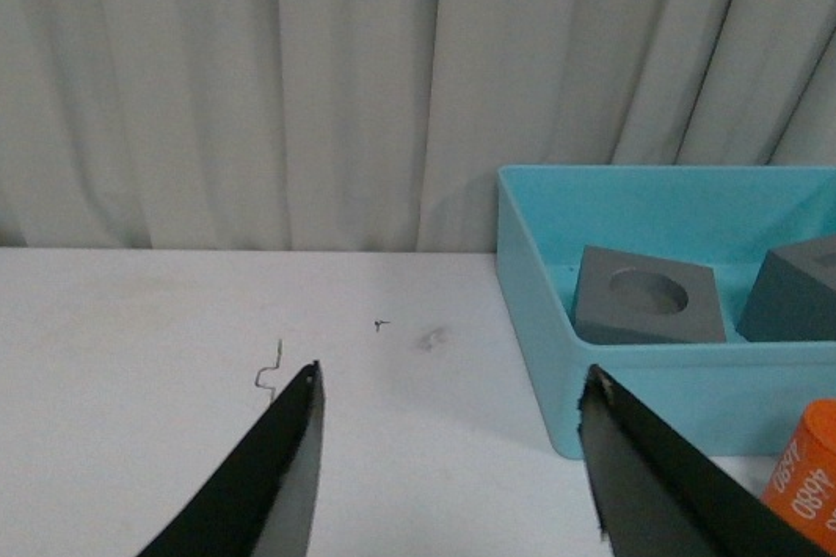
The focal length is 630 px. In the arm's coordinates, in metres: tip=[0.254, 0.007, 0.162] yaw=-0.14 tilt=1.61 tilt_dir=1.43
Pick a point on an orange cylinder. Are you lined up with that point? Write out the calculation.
Orange cylinder: pixel (827, 480)
Spot straight below the gripper: below the image
Error right in the image ≈ 0.224 m
Error up in the image ≈ 0.143 m
Image right, in the arm's axes = (cos(yaw), sin(yaw)) = (cos(-0.14), sin(-0.14)) = (0.990, -0.140)
Image up, in the arm's axes = (-sin(yaw), cos(yaw)) = (0.140, 0.990)
Move = error right * image right + error up * image up = 0.224 * (0.990, -0.140) + 0.143 * (0.140, 0.990) = (0.242, 0.110) m
Goal = tip + move = (0.254, 0.007) + (0.242, 0.110) = (0.496, 0.117) m
Distance to move = sqrt(0.242^2 + 0.110^2) = 0.266 m
Lined up (within 0.02 m)? 0.266 >= 0.02, so no
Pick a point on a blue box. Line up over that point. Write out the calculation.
Blue box: pixel (736, 394)
Spot straight below the gripper: below the image
Error right in the image ≈ 0.206 m
Error up in the image ≈ 0.201 m
Image right, in the arm's axes = (cos(yaw), sin(yaw)) = (cos(-0.14), sin(-0.14)) = (0.990, -0.140)
Image up, in the arm's axes = (-sin(yaw), cos(yaw)) = (0.140, 0.990)
Move = error right * image right + error up * image up = 0.206 * (0.990, -0.140) + 0.201 * (0.140, 0.990) = (0.232, 0.170) m
Goal = tip + move = (0.254, 0.007) + (0.232, 0.170) = (0.486, 0.177) m
Distance to move = sqrt(0.232^2 + 0.170^2) = 0.288 m
Lined up before the move (within 0.02 m)? 0.288 >= 0.02, so no
